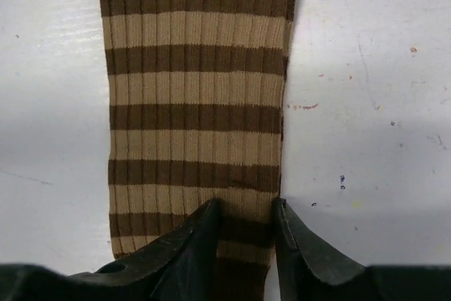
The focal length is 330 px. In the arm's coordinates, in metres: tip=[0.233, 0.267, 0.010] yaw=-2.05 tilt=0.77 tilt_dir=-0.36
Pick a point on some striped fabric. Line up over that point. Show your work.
Striped fabric: at (197, 38)
Where the gripper would land: (246, 210)
Gap right in the picture ≈ -0.019 m
Gap up in the picture ≈ 0.075 m
Picture right, in the arm's axes = (cos(yaw), sin(yaw)) = (cos(-2.05), sin(-2.05)) = (-0.461, -0.887)
Picture up, in the arm's axes = (-sin(yaw), cos(yaw)) = (0.887, -0.461)
Move = gap right · picture right + gap up · picture up = -0.019 · (-0.461, -0.887) + 0.075 · (0.887, -0.461) = (0.075, -0.018) m
Goal = tip + move = (0.233, 0.267) + (0.075, -0.018) = (0.308, 0.249) m
Length of the move = √(0.075² + (-0.018)²) = 0.077 m
Lined up to begin with (within 0.02 m)? 0.077 ≥ 0.02, so no
